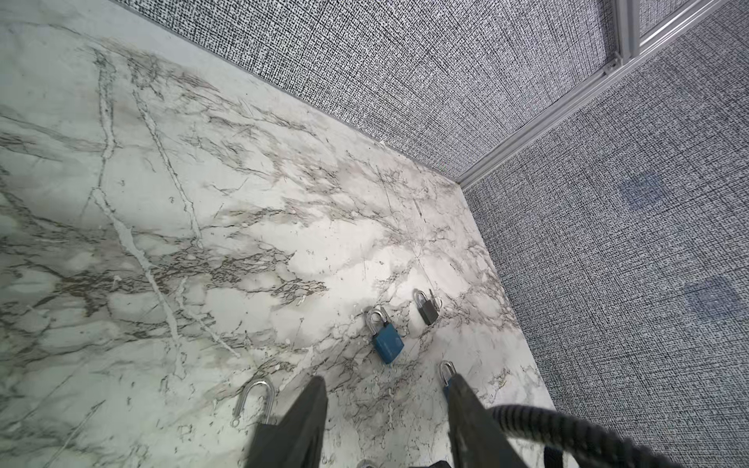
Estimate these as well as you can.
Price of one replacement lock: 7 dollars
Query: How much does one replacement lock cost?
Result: 7 dollars
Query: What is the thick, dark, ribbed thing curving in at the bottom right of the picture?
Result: It looks like a black ribbed cable or hose.
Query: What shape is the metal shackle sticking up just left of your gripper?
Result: It is a U shape, like a narrow upside-down horseshoe.
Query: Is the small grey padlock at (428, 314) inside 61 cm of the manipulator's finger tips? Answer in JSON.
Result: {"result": true}
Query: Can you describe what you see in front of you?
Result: I see a few padlocks lying on a white marble-patterned surface with grey and brown veins, with grey fabric-covered panels behind it and dark gripper fingers at the bottom edge.
